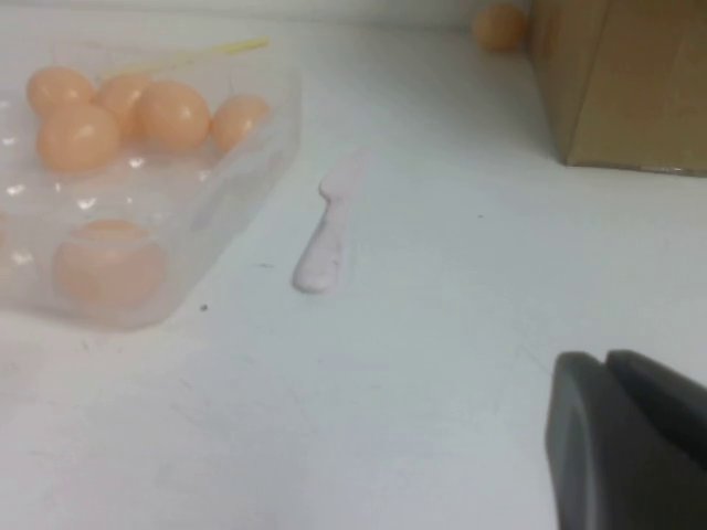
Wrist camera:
Prompt: Pixel (x=641, y=507) is it farther from camera than pixel (x=122, y=336)?
Response: no

Prompt: Distance of the egg box located at (x=238, y=177) from the lens? No need to be exact. Tell me briefly.
Response: 37 centimeters.

Prompt: What's the camera's distance to pixel (x=355, y=343)? No need to be exact. Tell me briefly.
Response: About 32 centimeters.

Prompt: Pixel (x=676, y=494) and pixel (x=44, y=216): which is further from the camera? Answer in a sentence.
Response: Pixel (x=44, y=216) is further away.

Prompt: Does pixel (x=702, y=273) fall at a range of less than 20 centimeters from the camera?
Response: no

Prompt: How far back from the lens is pixel (x=609, y=317)? No need to be exact. Tell me briefly.
Response: Estimated at 34 centimeters.

